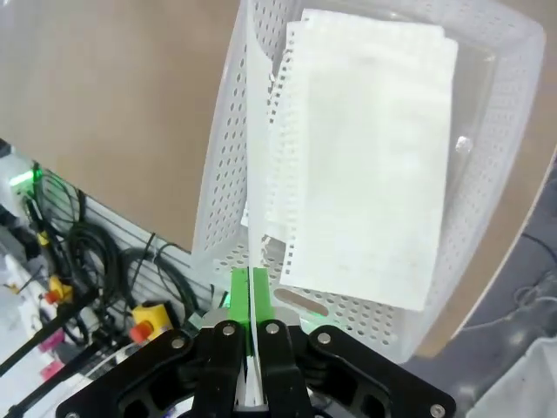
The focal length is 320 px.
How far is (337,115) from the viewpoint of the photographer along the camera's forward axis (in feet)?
0.874

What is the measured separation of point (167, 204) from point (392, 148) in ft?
0.863

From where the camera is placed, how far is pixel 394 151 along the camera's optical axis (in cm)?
25.9

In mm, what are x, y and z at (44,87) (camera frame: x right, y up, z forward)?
(-397, 218, 396)

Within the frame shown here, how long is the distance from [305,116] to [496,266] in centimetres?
23.7

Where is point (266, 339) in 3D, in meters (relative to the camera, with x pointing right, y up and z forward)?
(-0.004, -0.040, 0.099)

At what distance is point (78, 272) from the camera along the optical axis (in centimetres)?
70.9

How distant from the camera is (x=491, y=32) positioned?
170 mm

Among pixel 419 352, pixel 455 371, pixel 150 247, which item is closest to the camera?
pixel 419 352

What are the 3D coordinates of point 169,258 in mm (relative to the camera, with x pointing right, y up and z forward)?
(-218, -82, 595)

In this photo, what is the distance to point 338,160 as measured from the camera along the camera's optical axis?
0.913ft

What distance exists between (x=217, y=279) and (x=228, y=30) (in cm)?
24.4

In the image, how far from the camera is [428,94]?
233mm

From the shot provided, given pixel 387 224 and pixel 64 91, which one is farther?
pixel 64 91

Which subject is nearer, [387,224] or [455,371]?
[387,224]

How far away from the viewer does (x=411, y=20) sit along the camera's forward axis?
21.7cm

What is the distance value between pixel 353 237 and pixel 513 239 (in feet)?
0.529

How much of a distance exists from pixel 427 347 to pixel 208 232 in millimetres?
269

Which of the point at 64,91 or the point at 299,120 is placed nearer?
the point at 299,120

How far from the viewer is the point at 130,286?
66.1 cm

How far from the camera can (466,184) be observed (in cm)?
22.8

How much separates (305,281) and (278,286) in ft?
0.092

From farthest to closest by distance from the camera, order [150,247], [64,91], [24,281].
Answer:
[24,281] → [150,247] → [64,91]
